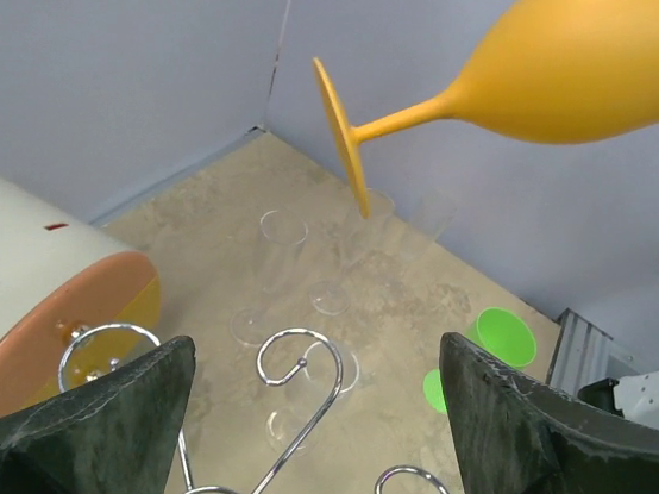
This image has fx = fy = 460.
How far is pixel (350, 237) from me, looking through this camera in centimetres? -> ~81.7 centimetres.
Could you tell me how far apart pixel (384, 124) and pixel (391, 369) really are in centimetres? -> ~53.5 centimetres.
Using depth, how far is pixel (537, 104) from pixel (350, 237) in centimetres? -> ~62.4 centimetres.
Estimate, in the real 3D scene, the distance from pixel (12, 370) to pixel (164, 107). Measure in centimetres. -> ~50.5 centimetres.
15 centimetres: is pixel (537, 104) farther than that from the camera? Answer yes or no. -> Yes.
